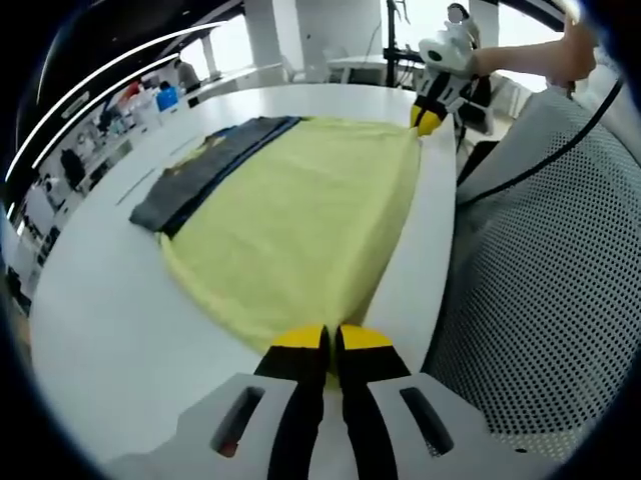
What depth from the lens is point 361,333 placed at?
9.9cm

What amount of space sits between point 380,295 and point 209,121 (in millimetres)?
645

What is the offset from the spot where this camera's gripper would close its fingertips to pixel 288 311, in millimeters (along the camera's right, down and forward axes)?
(-25, 1, 12)

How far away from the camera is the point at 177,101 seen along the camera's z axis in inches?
62.95

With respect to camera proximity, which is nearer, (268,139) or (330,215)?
(330,215)

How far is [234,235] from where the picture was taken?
186 millimetres

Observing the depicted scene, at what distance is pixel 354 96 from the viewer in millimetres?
465

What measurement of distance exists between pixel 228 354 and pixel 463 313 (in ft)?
0.544

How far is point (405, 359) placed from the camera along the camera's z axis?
112 mm

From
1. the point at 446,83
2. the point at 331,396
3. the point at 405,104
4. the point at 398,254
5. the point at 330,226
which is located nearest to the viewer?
the point at 331,396

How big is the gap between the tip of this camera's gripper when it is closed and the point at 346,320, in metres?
0.013

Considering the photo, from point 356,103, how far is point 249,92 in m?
0.567

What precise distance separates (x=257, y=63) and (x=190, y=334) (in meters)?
4.775

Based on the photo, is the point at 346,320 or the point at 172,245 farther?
the point at 172,245

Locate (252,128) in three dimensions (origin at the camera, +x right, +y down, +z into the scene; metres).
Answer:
(-0.148, -0.206, 0.354)

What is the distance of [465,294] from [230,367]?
0.569 ft

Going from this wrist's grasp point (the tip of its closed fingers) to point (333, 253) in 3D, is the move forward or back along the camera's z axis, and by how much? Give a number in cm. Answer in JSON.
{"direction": "forward", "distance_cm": 4.1}

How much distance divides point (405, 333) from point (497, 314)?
0.205ft

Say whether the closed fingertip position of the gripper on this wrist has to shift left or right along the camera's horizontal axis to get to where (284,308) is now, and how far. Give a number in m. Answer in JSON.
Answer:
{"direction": "left", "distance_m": 0.028}

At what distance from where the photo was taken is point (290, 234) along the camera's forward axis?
182mm

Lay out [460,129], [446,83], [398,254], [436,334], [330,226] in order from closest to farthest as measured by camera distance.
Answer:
1. [436,334]
2. [398,254]
3. [330,226]
4. [446,83]
5. [460,129]

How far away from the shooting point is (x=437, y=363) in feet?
0.367

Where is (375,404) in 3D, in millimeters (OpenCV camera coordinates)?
(13, 50, 47)

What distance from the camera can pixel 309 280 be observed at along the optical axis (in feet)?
0.498

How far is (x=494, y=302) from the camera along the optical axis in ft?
0.326

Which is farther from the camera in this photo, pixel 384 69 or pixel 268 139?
pixel 384 69

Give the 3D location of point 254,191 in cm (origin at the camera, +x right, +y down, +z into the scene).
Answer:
(-8.4, -5.0, 22.6)
